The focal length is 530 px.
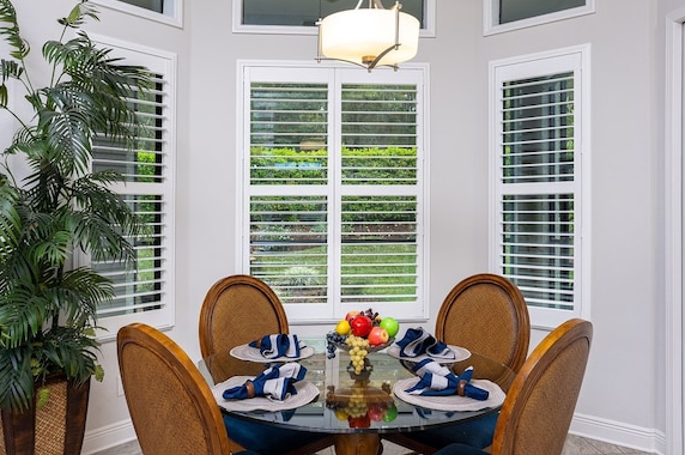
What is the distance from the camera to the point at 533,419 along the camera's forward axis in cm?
153

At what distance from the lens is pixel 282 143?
375 centimetres

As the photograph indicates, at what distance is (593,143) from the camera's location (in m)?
3.39

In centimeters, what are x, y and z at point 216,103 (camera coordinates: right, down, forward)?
(-88, -87, 369)

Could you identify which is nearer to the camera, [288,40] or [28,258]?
[28,258]

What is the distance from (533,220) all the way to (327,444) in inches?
83.4

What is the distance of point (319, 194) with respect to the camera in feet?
12.4

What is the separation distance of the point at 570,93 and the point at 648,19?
59cm

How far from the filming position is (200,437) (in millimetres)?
1442

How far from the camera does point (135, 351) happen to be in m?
1.50

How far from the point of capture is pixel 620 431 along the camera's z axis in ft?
10.8

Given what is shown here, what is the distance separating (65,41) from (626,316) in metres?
3.77

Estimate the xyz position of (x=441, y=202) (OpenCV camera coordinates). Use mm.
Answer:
(723, -180, 3874)

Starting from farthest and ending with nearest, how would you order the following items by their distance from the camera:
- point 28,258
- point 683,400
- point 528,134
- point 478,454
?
point 528,134, point 683,400, point 28,258, point 478,454

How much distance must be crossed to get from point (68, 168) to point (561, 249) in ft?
9.73

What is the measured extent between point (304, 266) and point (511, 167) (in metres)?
1.62

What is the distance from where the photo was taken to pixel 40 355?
2518mm

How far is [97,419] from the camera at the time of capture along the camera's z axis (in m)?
3.21

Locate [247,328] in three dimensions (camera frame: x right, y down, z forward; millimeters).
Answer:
(-490, 520, 2719)

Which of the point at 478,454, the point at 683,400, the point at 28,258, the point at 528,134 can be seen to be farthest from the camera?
the point at 528,134

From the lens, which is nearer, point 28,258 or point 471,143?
point 28,258

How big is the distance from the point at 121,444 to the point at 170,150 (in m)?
1.90

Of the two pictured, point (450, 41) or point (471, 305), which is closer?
point (471, 305)
